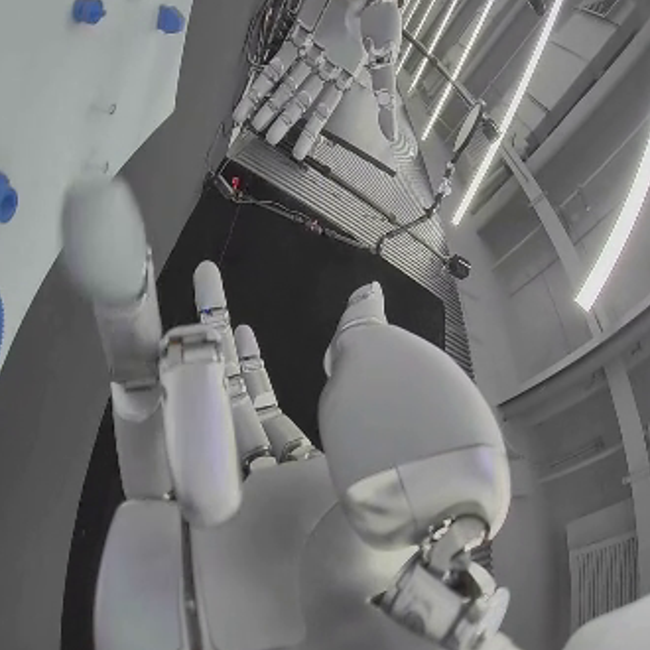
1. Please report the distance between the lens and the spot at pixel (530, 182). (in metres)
2.04 meters
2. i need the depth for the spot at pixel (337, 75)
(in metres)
0.23 meters
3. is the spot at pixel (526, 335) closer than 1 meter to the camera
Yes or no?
no
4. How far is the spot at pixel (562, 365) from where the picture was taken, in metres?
1.41 meters
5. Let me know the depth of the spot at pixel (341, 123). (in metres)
0.62 meters
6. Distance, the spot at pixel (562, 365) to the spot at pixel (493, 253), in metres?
1.79 meters
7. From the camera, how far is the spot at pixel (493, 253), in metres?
2.86 meters
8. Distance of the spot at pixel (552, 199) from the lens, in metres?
2.16 meters
